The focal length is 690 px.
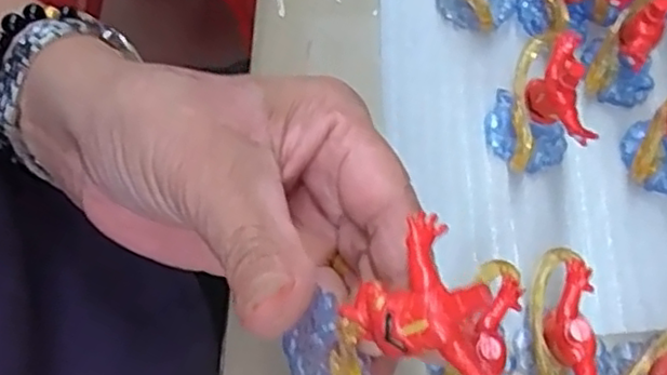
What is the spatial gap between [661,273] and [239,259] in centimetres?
17.2

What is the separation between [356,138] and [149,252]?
0.279ft

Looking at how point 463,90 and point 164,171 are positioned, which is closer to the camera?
point 164,171

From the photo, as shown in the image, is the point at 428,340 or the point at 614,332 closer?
the point at 428,340

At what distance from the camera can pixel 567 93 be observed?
246 mm

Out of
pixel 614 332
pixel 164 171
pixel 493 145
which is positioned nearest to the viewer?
pixel 164 171

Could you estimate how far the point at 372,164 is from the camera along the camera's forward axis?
20.3 cm

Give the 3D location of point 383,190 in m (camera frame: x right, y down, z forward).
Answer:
(0.015, 0.001, 0.201)

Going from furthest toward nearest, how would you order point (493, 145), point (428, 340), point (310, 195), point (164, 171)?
point (493, 145), point (310, 195), point (164, 171), point (428, 340)

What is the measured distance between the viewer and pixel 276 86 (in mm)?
215

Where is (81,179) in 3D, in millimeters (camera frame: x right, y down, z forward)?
(-80, -3, 233)

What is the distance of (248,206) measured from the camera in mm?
189

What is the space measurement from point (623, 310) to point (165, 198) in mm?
174

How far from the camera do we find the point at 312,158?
211 mm

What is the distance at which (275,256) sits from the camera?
0.178m

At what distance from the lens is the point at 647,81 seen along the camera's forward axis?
0.285m

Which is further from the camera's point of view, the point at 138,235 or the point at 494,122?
the point at 494,122

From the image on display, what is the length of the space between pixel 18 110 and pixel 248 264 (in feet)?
0.407

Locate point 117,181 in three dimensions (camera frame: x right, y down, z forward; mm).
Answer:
(-63, -2, 213)

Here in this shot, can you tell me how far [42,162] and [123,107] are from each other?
0.073m

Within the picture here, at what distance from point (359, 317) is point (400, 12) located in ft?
0.579

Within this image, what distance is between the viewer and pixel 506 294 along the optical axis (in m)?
0.230

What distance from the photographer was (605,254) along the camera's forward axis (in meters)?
0.268
